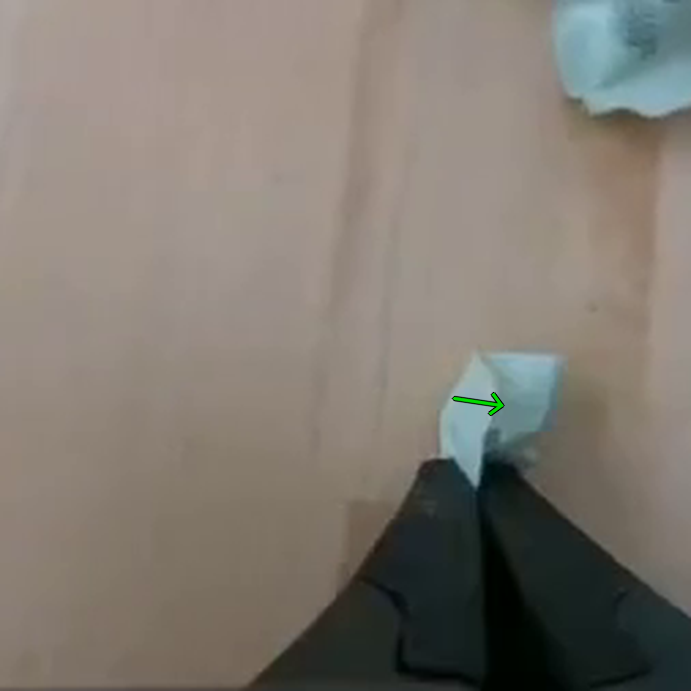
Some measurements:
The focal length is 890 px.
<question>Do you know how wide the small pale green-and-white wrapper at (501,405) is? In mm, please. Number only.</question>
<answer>11</answer>
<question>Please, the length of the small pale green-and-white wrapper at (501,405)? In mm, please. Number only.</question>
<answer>15</answer>
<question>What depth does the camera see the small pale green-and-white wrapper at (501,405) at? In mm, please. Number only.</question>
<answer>98</answer>
